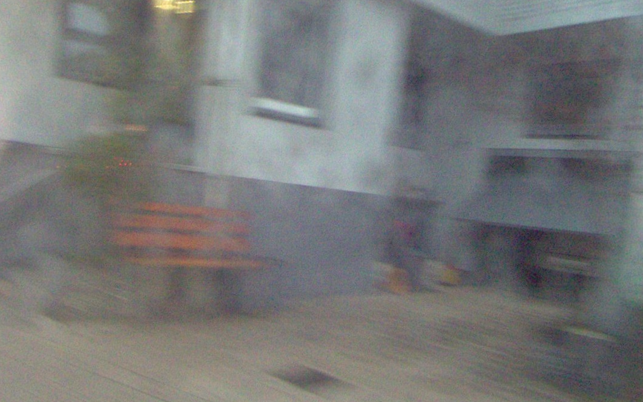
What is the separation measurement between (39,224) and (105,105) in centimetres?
152

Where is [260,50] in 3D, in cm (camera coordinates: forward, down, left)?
(650, -158, 67)

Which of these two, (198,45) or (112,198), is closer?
(112,198)

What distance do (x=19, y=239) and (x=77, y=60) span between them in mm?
2069

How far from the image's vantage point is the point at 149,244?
18.6ft

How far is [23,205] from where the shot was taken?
6434 millimetres

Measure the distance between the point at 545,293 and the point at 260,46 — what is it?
20.9ft

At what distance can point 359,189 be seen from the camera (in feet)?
25.1

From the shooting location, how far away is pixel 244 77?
6447 mm

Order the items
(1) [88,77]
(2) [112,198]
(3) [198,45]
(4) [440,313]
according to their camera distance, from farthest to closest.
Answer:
(4) [440,313]
(1) [88,77]
(3) [198,45]
(2) [112,198]

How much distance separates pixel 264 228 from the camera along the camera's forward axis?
6741 mm

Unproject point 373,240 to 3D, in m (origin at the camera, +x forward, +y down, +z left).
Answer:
(7.85, 0.50, -0.67)

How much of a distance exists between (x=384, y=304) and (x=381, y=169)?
1682 millimetres

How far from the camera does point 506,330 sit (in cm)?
688

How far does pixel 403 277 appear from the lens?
8198mm

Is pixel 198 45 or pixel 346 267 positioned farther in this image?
pixel 346 267

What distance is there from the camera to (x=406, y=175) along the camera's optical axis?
34.0 ft

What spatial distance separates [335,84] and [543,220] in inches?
140

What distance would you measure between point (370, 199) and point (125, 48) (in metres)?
3.55

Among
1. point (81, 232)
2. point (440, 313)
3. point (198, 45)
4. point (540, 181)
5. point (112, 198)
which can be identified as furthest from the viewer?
point (540, 181)

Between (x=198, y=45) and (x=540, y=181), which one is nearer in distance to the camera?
(x=198, y=45)

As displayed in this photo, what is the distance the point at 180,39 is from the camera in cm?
615

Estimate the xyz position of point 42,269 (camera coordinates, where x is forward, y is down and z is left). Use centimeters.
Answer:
(626, 69, 296)
